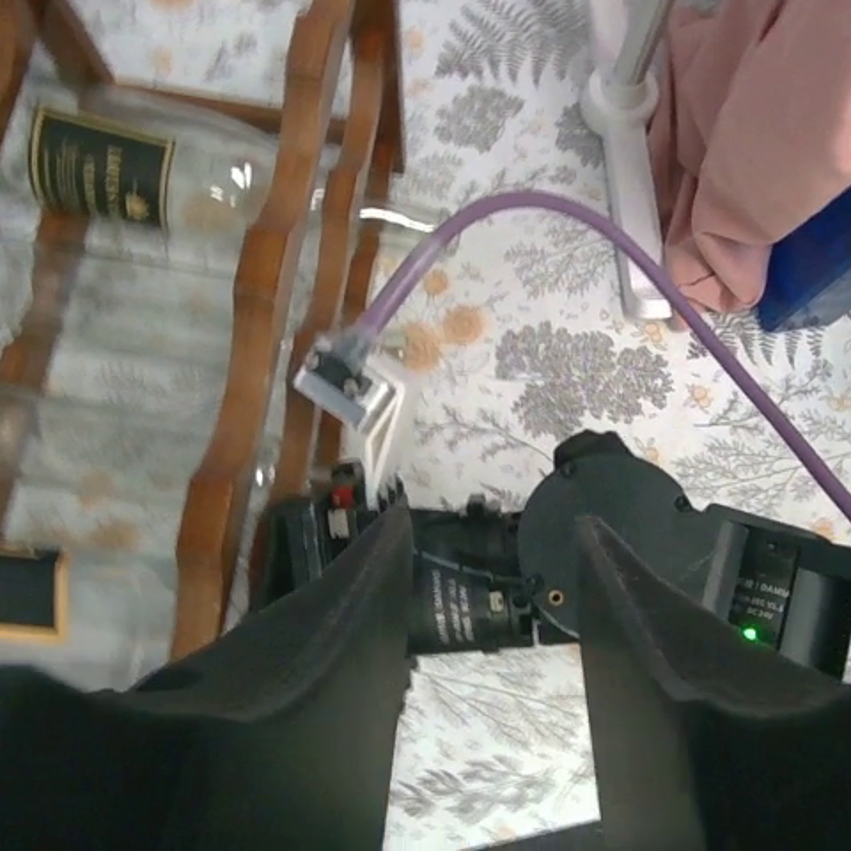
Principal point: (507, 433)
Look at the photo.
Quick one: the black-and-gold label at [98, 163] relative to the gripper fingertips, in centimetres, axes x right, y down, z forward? [-25.3, -18.7, 32.1]
